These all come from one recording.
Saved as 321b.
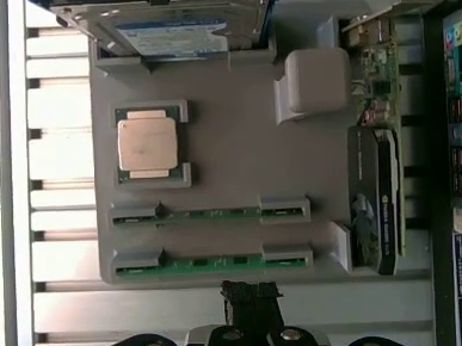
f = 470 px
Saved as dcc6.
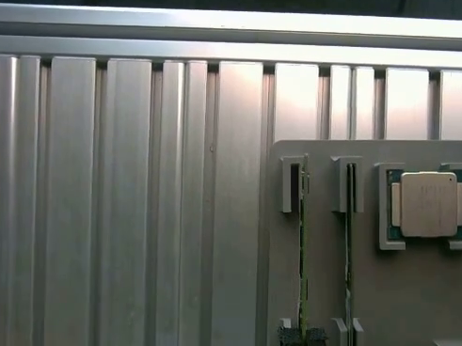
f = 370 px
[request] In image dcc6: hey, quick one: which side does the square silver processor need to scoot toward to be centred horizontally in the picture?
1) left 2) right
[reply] 1)
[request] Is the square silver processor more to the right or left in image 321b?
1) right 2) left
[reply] 2)
